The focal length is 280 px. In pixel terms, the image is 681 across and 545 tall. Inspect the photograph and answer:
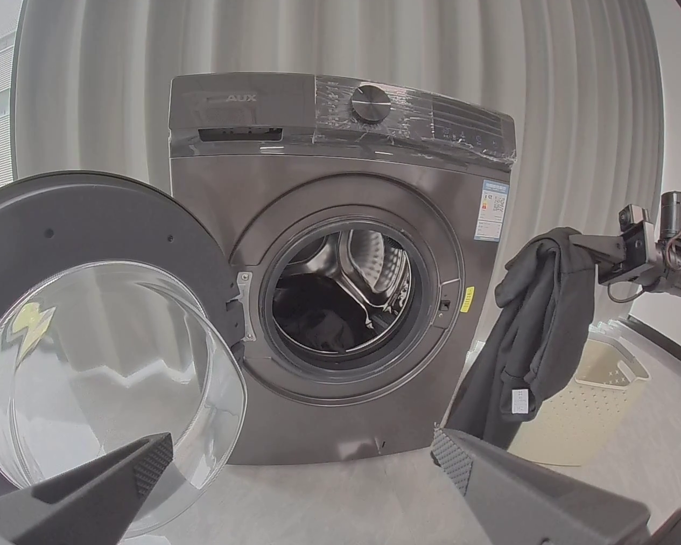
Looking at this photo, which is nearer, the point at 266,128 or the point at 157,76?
the point at 266,128

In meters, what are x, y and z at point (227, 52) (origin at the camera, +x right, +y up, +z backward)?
(-0.284, 0.616, -0.619)

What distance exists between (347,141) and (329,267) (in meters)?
0.42

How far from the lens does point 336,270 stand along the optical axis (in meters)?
0.78

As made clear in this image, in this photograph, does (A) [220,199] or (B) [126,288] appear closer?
(B) [126,288]

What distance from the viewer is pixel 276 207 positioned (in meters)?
0.41

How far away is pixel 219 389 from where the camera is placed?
0.28 meters

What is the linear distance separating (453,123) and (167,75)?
0.73 metres

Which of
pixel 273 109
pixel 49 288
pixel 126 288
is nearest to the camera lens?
pixel 49 288

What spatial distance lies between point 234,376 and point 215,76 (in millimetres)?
407

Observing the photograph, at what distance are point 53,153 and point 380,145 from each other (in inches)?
36.30

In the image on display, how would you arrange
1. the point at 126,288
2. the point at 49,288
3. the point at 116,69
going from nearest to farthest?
the point at 49,288 → the point at 126,288 → the point at 116,69

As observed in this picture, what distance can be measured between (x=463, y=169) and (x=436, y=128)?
0.09m

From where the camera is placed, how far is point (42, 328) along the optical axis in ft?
0.49

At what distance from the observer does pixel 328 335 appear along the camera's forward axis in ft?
1.93

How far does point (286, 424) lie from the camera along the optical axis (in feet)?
1.81

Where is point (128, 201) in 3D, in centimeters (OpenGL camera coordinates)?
(-19.6, 7.1, -21.5)

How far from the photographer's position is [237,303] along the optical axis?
1.326 feet

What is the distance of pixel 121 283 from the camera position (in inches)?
8.60

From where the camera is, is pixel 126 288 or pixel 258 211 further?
pixel 258 211

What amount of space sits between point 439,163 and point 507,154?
0.14m

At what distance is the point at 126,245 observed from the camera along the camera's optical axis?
0.22m

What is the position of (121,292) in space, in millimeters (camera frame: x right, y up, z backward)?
(-209, -16, -219)
